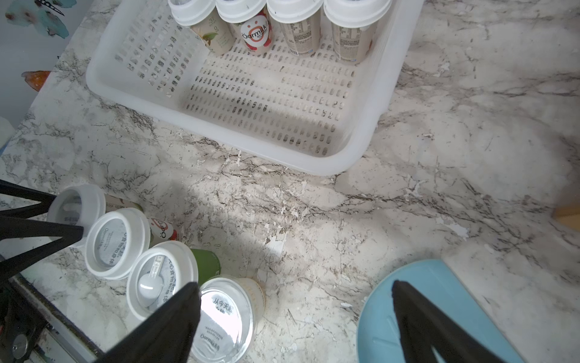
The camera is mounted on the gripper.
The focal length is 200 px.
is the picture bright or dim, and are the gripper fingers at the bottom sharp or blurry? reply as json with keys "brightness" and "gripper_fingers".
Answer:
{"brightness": "dim", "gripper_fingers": "blurry"}
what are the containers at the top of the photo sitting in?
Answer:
a white plastic basket with holes
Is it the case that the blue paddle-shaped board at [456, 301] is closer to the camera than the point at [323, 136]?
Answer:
yes
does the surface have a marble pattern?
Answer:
yes, it's pale with grey veins like marble.
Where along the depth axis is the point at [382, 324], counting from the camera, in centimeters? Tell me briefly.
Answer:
Depth: 20.9 cm.
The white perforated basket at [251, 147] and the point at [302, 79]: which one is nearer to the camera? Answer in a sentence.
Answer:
That's the white perforated basket at [251, 147].
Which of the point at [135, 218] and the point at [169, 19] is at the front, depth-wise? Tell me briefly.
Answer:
The point at [135, 218], I think.
